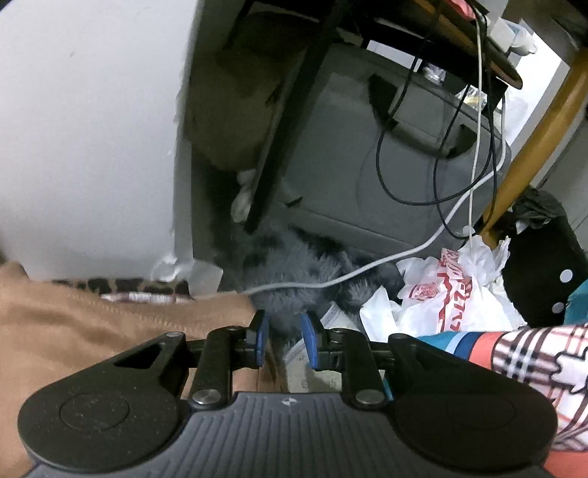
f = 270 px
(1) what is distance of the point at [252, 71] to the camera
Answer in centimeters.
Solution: 40.4 centimeters
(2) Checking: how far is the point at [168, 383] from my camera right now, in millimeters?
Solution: 64 millimeters
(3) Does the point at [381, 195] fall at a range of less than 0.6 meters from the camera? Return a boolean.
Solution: True
